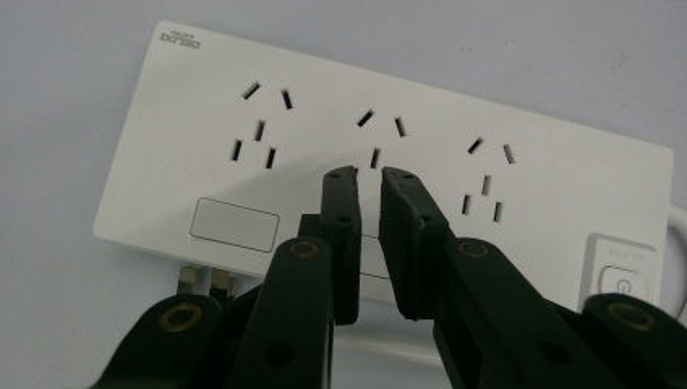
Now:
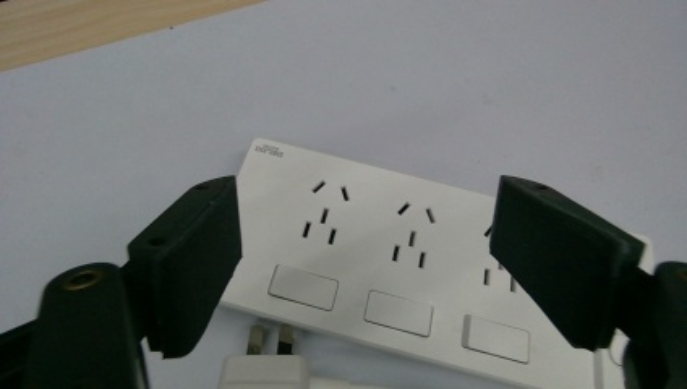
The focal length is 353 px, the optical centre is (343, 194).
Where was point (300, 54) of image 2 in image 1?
out of view
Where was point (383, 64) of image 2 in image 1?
out of view
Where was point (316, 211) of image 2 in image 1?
[249, 125]
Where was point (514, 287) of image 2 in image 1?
[498, 217]
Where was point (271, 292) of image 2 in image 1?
[194, 233]
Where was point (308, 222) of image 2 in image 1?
[238, 141]
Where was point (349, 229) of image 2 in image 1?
[292, 148]
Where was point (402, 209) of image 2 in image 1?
[363, 120]
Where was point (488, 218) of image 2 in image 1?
[475, 128]
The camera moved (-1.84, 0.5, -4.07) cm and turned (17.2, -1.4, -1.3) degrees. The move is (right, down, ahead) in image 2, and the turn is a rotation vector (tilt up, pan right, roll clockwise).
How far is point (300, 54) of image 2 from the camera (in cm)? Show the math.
Match in image 1: out of view, so can't triangulate
Depth ≈ 24.3 cm
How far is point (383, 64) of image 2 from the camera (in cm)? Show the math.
Match in image 1: out of view, so can't triangulate
Depth ≈ 24.5 cm
